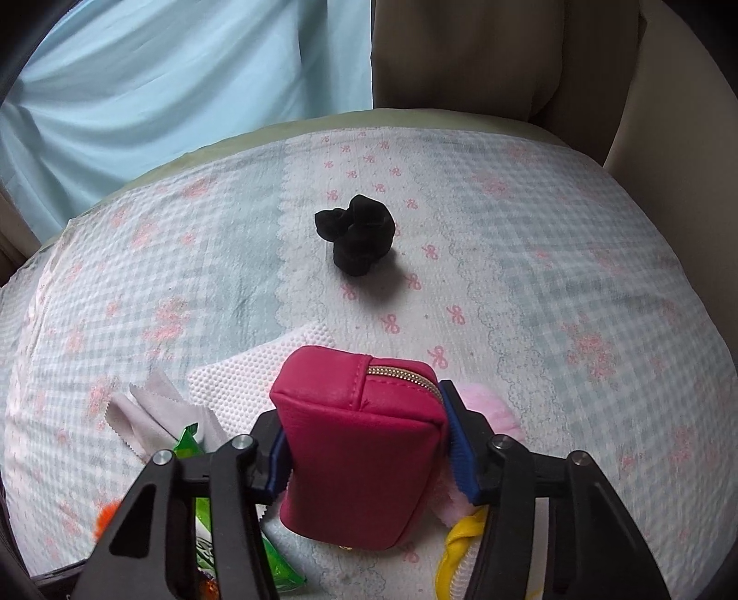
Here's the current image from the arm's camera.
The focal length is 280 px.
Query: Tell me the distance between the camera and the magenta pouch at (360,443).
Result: 8.5 cm.
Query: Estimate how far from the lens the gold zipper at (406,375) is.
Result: 9.6 cm.
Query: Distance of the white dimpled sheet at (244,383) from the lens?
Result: 17.1 cm.
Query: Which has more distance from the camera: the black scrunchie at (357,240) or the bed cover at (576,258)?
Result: The bed cover.
